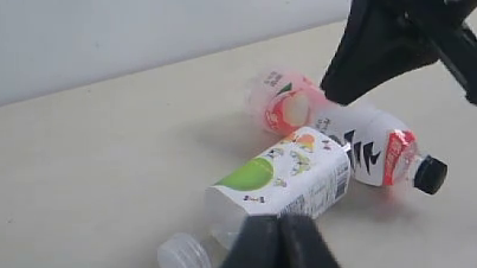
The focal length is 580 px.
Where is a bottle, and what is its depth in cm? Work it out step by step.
Location: (284, 101)
Edge pixels: (250, 85), (443, 182)
Apparent span = sqrt((443 - 250)**2 + (182 - 85)**2) = 216 px
Physical span ~ 20.3 cm
Distance from the camera = focal length * physical span / apparent span = 580 * 20.3 / 216 = 54.5 cm
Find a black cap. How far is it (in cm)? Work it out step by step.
Location: (431, 172)
Edge pixels: (422, 191), (438, 160)
Apparent span = sqrt((438 - 422)**2 + (191 - 160)**2) = 35 px
Physical span ~ 2.9 cm
Distance from the camera = focal length * physical span / apparent span = 580 * 2.9 / 35 = 48.1 cm
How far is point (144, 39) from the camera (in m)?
0.670
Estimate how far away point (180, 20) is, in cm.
68.1
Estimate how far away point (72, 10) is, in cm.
60.9
